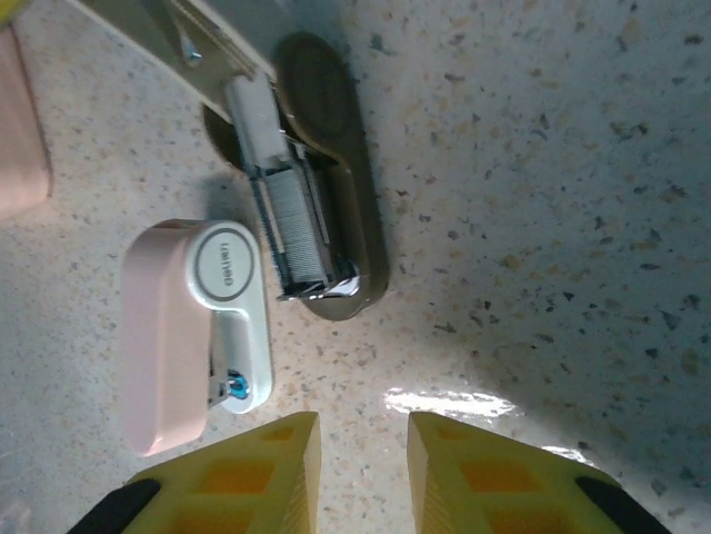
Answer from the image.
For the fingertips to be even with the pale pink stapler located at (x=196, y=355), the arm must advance three centimetres.
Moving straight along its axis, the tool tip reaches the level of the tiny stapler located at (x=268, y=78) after three centimetres.
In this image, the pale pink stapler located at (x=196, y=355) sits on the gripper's left.
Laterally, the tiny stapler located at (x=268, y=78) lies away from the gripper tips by two centimetres left.
